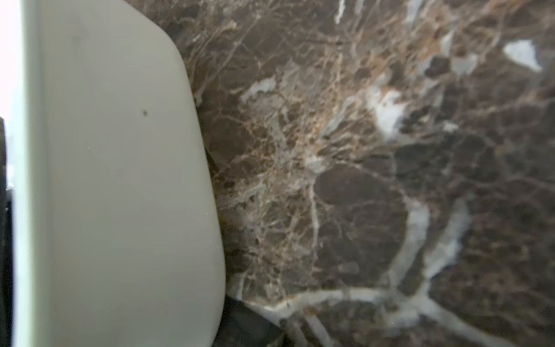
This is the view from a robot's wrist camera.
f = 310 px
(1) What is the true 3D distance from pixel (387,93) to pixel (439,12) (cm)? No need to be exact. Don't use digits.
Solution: two centimetres
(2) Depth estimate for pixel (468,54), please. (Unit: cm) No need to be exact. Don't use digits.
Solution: eight centimetres
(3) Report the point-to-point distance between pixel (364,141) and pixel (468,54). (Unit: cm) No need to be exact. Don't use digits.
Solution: three centimetres
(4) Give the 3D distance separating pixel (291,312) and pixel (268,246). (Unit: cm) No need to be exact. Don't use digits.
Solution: two centimetres
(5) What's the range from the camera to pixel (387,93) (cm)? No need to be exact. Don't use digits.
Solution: nine centimetres
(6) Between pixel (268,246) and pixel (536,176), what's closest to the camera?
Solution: pixel (536,176)
